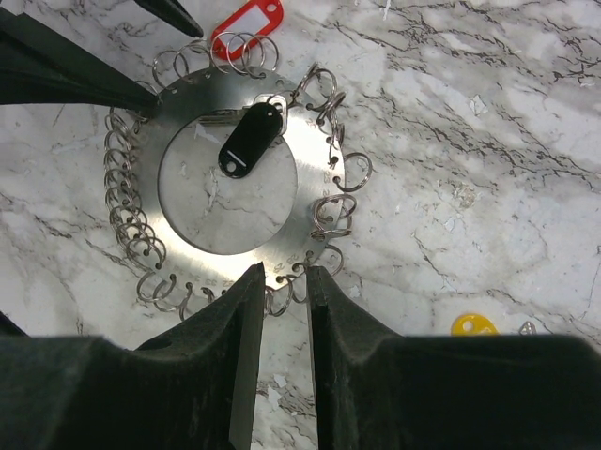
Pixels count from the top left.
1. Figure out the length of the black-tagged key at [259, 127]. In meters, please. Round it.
About 0.05 m.
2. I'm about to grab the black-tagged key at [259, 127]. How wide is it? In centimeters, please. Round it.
roughly 2 cm
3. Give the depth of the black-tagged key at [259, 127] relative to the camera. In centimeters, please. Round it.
Around 21 cm.
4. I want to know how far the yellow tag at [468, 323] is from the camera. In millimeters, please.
Approximately 199 mm.
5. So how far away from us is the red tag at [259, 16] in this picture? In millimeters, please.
219 mm.
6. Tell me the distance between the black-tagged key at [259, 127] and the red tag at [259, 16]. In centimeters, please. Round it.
Somewhere around 7 cm.
